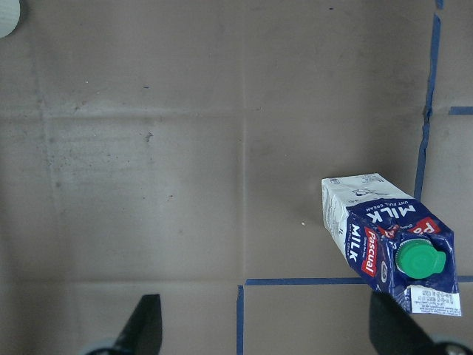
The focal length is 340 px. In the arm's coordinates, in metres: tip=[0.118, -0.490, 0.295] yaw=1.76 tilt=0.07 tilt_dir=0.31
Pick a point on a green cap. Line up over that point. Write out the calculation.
Green cap: pixel (419, 260)
Where the gripper would land: (246, 183)
Error right in the picture ≈ 0.132 m
Error up in the picture ≈ -0.031 m
Picture right, in the arm's axes = (cos(yaw), sin(yaw)) = (cos(1.76), sin(1.76)) = (-0.188, 0.982)
Picture up, in the arm's axes = (-sin(yaw), cos(yaw)) = (-0.982, -0.188)
Move = error right × picture right + error up × picture up = 0.132 × (-0.188, 0.982) + (-0.031) × (-0.982, -0.188) = (0.006, 0.135) m
Target = tip + move = (0.118, -0.490) + (0.006, 0.135) = (0.124, -0.355) m
Length of the move = √(0.006² + 0.135²) = 0.135 m
Lined up before the move (within 0.02 m)? 0.135 ≥ 0.02, so no
